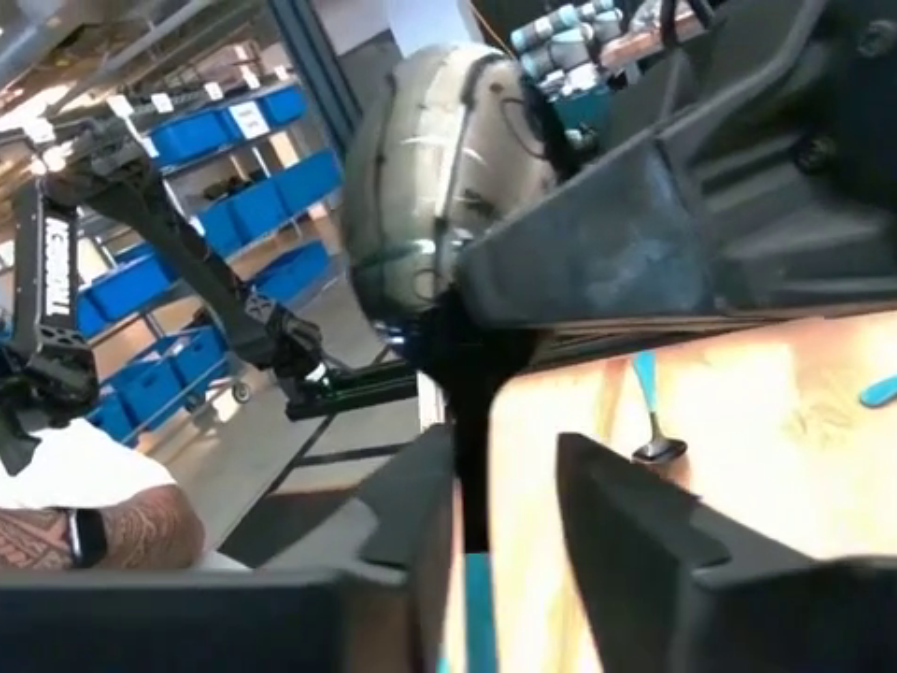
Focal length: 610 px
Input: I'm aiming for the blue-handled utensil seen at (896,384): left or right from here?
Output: Right.
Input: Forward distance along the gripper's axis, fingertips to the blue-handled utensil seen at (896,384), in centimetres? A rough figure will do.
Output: Approximately 28 cm.
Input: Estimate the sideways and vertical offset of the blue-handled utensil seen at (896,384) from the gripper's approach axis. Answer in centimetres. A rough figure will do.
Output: Right: 29 cm, then down: 12 cm.
